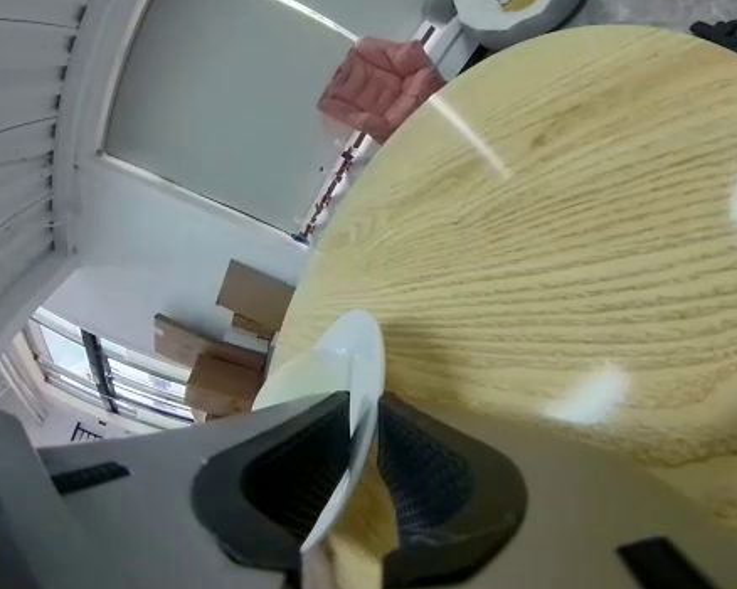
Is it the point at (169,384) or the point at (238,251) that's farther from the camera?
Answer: the point at (169,384)
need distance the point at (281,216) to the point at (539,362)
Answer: 2.28 m
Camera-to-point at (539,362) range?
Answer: 0.08 m
